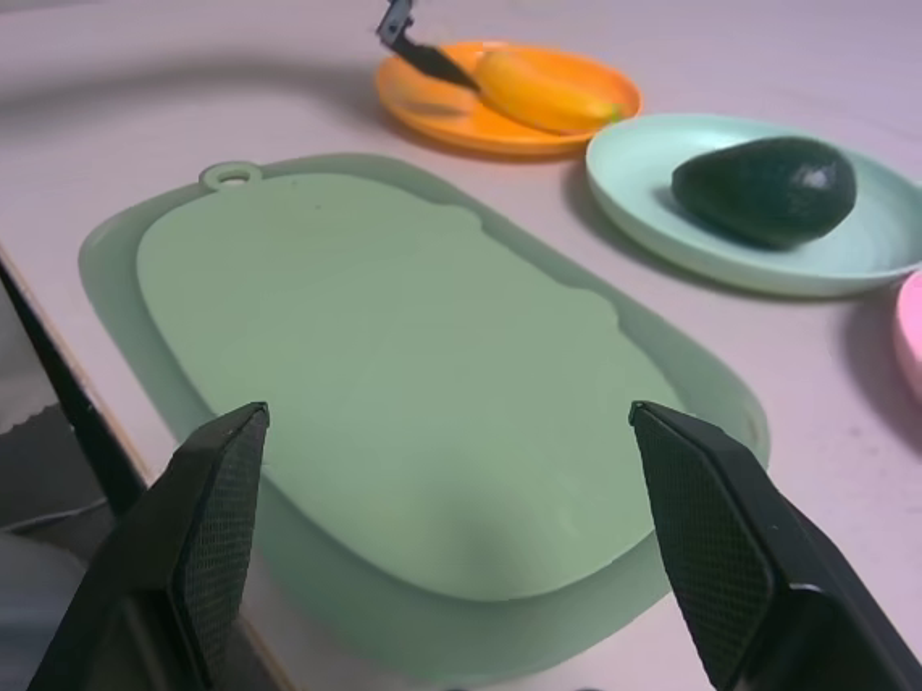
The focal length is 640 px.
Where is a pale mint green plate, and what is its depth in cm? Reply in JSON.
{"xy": [874, 249], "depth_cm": 33.9}
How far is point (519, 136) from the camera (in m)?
0.439
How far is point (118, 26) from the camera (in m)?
0.578
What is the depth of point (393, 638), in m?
0.187
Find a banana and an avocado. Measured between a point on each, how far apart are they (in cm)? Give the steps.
Banana: at (540, 100), depth ≈ 43.5 cm
Avocado: at (777, 192), depth ≈ 32.0 cm
Difference in the image plane ≈ 13.7 cm
Depth difference = 43.5 - 32.0 = 11.5 cm
Distance = √(difference in the image plane² + depth difference²) = √(13.7² + 11.5²) = 17.9 cm
